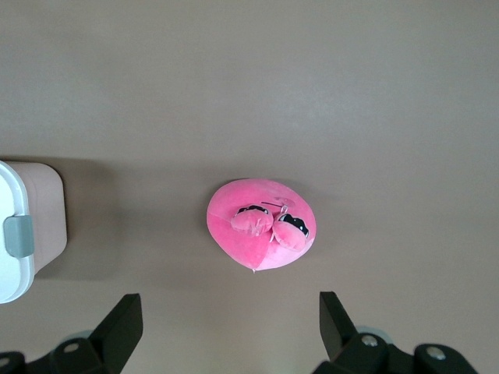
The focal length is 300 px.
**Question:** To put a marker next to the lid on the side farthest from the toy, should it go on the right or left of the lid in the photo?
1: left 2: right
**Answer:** 1

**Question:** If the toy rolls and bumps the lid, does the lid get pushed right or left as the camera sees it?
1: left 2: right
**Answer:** 1

